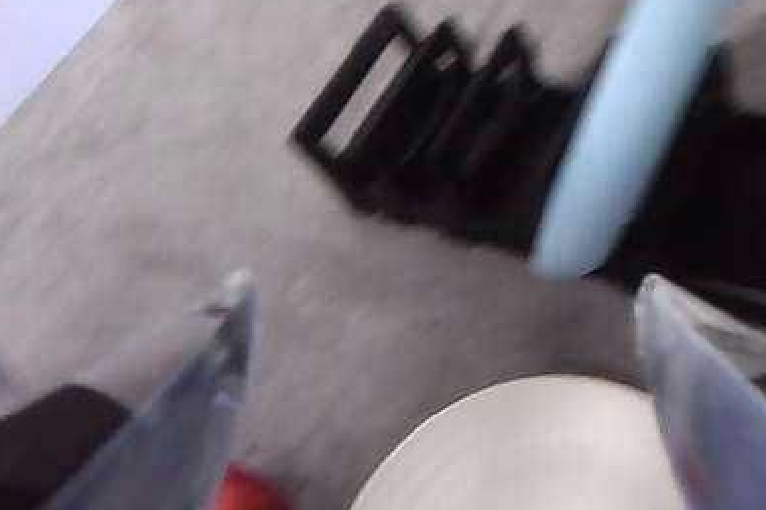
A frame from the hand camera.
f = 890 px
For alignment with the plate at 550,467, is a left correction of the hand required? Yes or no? No
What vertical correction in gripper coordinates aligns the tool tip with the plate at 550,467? 21.9 cm down
